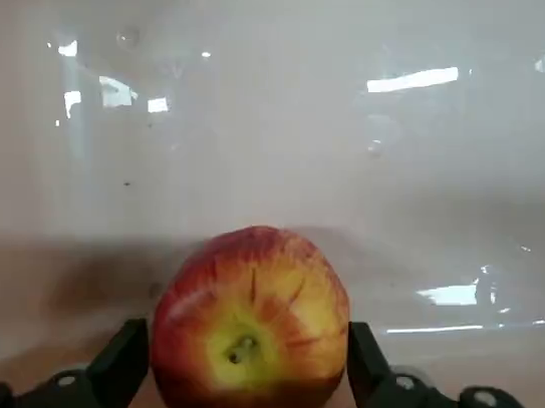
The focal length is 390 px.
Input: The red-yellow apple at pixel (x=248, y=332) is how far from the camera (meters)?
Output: 0.11 m
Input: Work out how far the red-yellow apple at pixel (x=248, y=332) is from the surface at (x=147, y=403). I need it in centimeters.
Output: 11 cm
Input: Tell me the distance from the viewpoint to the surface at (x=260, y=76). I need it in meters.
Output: 0.17 m
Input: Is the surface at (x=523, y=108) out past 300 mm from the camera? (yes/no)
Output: no
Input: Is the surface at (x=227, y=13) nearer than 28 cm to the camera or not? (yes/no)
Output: yes
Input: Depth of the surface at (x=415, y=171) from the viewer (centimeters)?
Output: 17 cm
